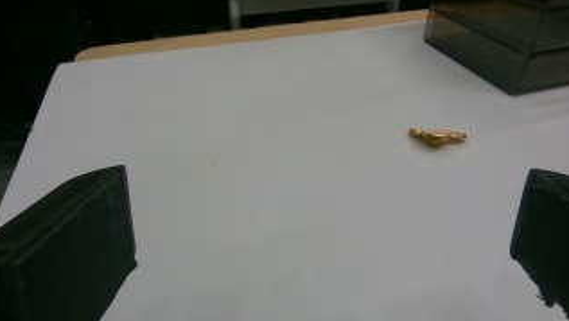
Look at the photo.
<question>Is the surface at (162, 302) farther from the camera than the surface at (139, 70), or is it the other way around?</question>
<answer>the surface at (139, 70)</answer>
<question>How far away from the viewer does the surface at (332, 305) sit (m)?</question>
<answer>0.171 m</answer>
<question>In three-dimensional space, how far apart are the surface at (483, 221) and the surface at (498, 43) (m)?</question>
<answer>0.183 m</answer>
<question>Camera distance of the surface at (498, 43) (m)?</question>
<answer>0.320 m</answer>
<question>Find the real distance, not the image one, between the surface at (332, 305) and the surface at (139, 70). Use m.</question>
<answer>0.298 m</answer>
